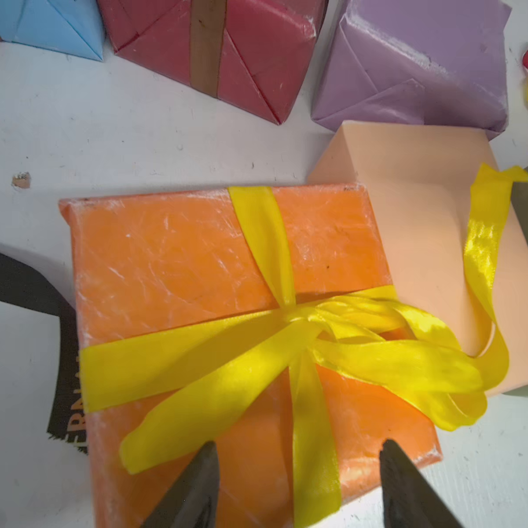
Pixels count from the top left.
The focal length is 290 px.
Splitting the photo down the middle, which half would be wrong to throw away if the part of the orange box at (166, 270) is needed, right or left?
Left.

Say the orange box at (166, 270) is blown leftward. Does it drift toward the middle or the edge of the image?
The edge.

